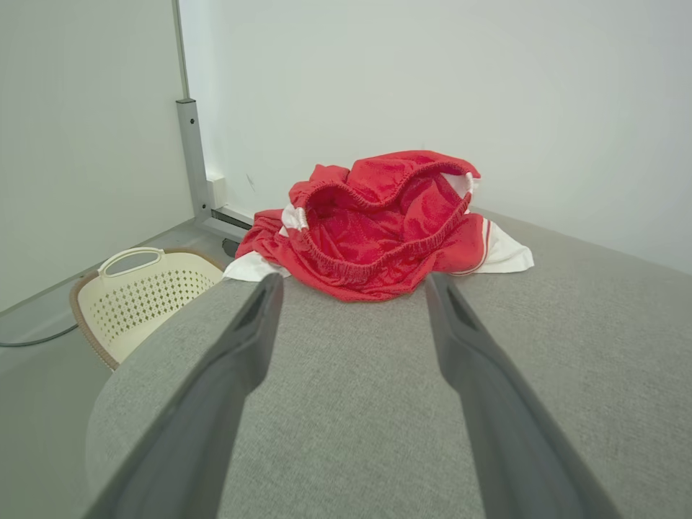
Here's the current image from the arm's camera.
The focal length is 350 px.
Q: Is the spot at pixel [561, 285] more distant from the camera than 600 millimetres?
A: No
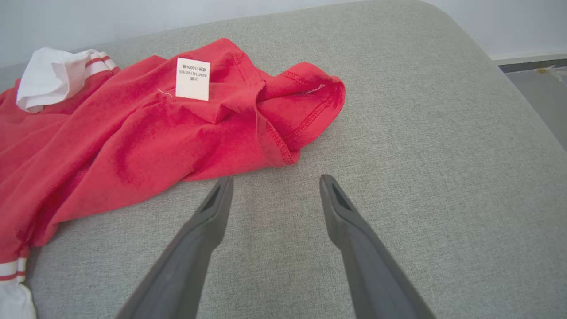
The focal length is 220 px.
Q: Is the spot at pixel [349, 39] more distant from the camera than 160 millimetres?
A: Yes
